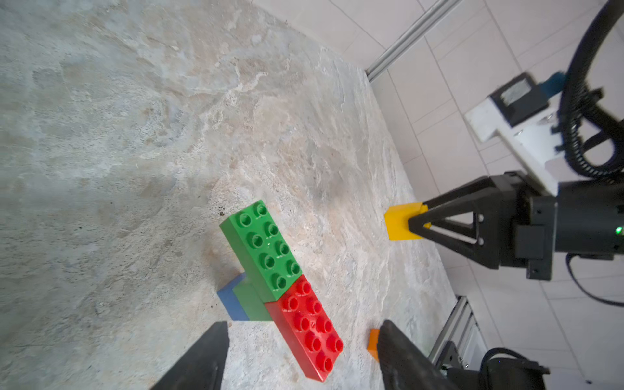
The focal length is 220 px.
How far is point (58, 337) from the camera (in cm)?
14.1
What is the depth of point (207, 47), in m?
0.305
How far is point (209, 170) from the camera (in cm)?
24.6
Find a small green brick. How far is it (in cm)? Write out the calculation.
Location: (250, 229)
Endpoints: (240, 211), (284, 292)
Size in pixels = √((284 − 240)² + (292 − 211)²) = 92 px
Real size ≈ 5.8 cm
Distance from the camera = focal length × real size / size in pixels = 220 × 5.8 / 92 = 13.9 cm
